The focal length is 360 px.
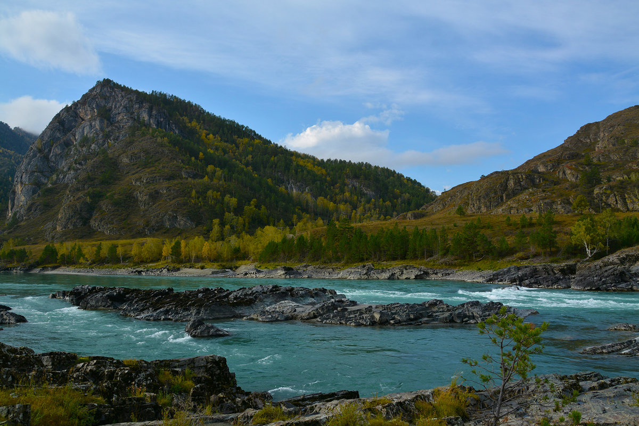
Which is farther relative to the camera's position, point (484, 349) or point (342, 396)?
point (484, 349)

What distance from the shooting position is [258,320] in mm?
43000

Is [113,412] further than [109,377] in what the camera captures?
No

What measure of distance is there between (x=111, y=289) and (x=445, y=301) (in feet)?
169

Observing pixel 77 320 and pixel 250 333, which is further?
pixel 77 320

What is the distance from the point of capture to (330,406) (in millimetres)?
14320

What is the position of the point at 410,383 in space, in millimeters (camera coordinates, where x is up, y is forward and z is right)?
(-10036, 21281, 5370)

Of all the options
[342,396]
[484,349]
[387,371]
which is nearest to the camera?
[342,396]

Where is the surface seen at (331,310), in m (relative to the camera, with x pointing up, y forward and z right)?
(-11.96, 44.31, 1.47)

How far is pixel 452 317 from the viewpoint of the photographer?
132 feet

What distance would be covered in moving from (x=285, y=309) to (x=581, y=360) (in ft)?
100

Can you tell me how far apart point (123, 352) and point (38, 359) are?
1251cm

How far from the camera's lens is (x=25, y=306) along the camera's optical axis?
52.0m

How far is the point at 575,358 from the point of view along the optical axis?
25.9 m

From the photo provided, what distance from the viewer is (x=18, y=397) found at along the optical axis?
1148 cm

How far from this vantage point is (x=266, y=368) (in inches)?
978

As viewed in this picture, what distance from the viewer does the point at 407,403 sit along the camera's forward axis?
13.8 metres

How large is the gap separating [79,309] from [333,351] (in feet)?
133

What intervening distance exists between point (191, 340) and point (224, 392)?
58.4 feet

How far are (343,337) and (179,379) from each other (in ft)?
64.3

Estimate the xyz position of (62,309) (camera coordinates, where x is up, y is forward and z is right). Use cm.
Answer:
(-1341, 5050, -3585)

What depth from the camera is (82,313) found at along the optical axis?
47.3 metres

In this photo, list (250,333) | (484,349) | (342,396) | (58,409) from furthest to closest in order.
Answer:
(250,333) > (484,349) > (342,396) > (58,409)
